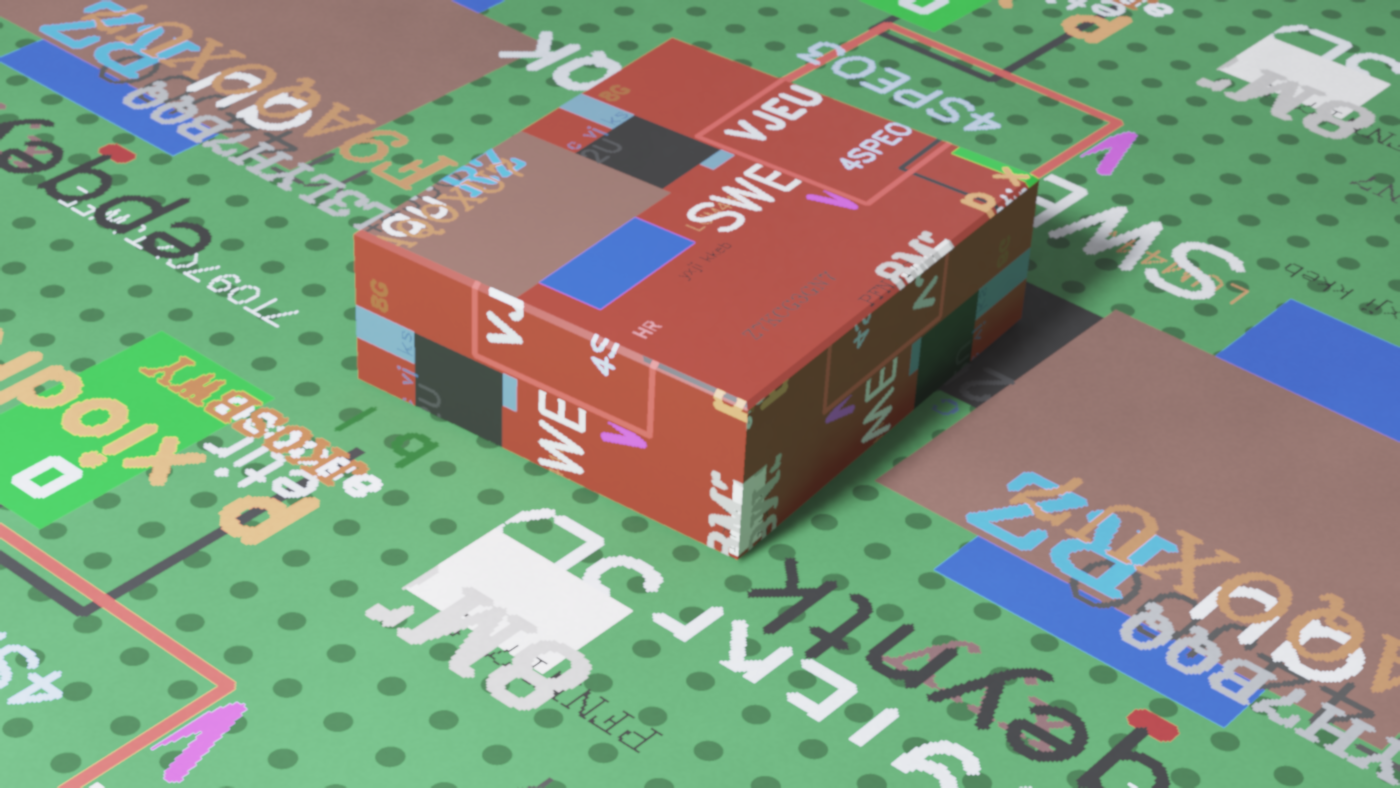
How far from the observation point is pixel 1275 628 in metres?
0.405

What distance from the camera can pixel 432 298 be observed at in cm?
42.5

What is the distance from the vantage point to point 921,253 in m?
0.430

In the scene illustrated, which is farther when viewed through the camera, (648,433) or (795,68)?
(795,68)

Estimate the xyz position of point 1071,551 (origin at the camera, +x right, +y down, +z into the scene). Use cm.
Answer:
(5.5, 2.3, 41.7)

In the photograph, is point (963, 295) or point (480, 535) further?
point (963, 295)

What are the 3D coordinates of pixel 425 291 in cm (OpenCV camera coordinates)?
(-4.1, -1.5, 42.5)

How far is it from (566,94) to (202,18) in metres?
0.075

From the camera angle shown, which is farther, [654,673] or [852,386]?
[852,386]

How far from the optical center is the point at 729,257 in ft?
1.399

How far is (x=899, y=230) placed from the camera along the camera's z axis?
435 mm

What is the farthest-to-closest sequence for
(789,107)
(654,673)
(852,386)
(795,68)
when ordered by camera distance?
(795,68)
(789,107)
(852,386)
(654,673)

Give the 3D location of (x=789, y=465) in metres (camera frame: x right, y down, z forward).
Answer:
(0.013, 0.010, 0.414)

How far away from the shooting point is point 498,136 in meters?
0.509

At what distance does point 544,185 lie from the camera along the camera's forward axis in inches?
17.37

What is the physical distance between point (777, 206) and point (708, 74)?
0.043 meters

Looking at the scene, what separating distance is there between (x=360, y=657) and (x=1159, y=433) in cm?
13.4

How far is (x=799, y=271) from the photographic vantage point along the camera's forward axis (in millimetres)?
424

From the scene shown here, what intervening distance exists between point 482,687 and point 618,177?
0.313 feet

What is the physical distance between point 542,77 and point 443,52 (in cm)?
2.1

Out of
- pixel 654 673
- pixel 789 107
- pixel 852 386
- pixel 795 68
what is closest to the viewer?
pixel 654 673

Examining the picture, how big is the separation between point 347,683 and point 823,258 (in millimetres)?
99

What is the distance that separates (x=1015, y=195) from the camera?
446 millimetres
